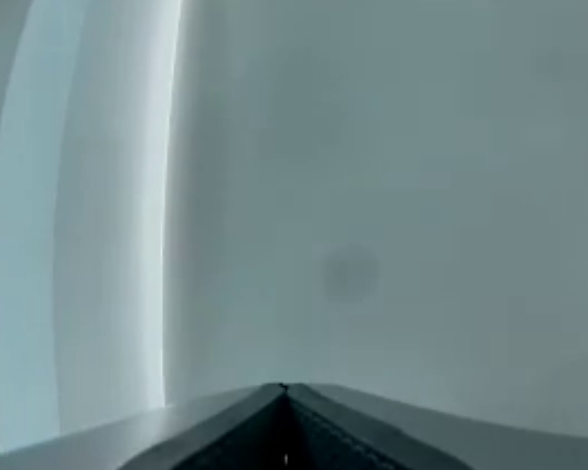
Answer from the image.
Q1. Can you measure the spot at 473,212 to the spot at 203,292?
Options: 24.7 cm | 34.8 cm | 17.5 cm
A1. 34.8 cm

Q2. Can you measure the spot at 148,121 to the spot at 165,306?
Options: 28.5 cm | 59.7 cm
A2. 28.5 cm

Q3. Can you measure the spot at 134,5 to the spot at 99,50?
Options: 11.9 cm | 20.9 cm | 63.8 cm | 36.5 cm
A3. 11.9 cm

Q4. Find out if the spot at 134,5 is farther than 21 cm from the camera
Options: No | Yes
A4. Yes

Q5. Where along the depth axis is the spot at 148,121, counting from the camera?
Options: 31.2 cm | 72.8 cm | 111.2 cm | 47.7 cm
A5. 47.7 cm

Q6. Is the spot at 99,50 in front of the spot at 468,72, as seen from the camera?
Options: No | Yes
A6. No

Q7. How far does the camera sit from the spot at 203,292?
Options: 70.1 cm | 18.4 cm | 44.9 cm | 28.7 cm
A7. 44.9 cm

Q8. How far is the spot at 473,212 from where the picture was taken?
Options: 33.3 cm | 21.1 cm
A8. 33.3 cm

